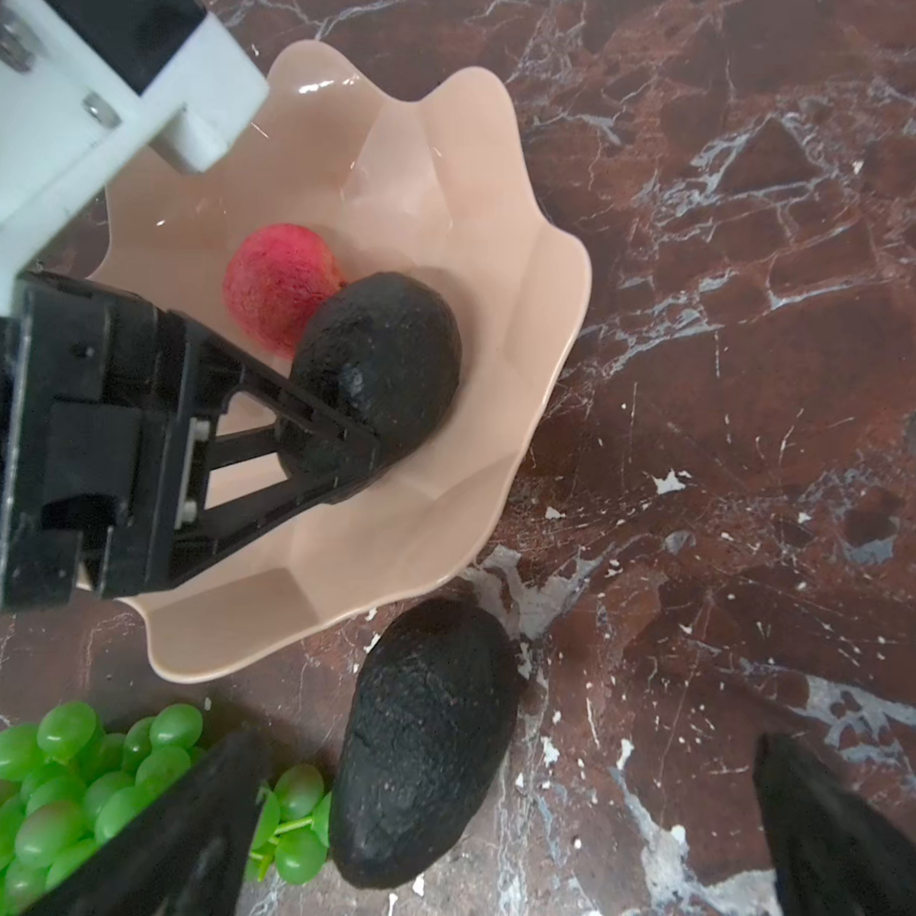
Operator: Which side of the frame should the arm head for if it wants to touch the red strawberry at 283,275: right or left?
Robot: Left
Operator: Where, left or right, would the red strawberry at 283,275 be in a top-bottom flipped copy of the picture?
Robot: Left
